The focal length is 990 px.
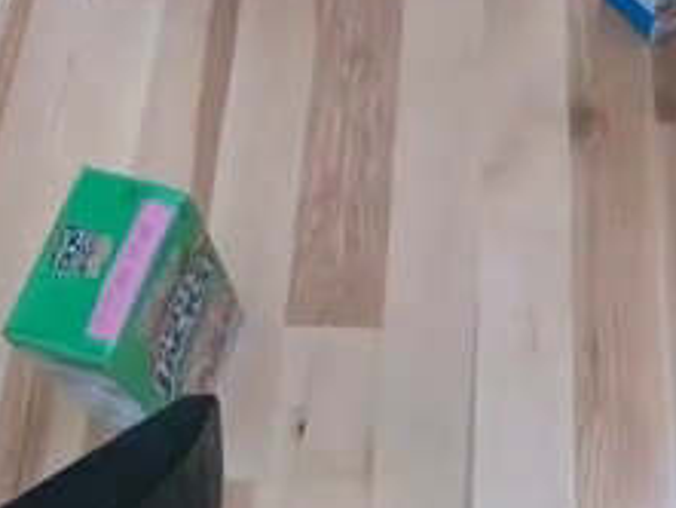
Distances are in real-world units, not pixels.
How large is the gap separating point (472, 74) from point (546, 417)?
19.0cm

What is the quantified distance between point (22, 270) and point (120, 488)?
0.440 metres

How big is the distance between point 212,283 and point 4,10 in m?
0.258

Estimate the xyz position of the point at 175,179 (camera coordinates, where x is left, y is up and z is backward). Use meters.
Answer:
(0.083, 0.038, -0.513)

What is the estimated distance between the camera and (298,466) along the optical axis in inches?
17.28

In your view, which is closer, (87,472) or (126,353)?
(87,472)

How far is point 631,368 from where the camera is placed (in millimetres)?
445

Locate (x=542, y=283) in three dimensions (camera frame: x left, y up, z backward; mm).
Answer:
(-98, -14, -468)

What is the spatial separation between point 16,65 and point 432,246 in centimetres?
25.7

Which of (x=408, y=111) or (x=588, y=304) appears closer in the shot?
(x=588, y=304)

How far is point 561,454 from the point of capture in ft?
1.411

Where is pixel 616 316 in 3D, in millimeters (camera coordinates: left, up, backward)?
(-130, -30, -456)

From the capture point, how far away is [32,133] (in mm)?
534

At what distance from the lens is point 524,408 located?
1.447 ft

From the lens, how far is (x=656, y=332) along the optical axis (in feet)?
1.481

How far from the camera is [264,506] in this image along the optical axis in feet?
1.417

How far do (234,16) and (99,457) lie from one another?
1.622ft

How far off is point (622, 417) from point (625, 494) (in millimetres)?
34

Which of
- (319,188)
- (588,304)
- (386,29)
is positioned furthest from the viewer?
(386,29)

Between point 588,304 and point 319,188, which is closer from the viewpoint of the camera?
point 588,304

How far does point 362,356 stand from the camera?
45.9cm

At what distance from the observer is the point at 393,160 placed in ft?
1.659

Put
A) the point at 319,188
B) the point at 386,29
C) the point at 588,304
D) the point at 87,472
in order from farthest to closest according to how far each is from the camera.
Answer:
the point at 386,29 → the point at 319,188 → the point at 588,304 → the point at 87,472
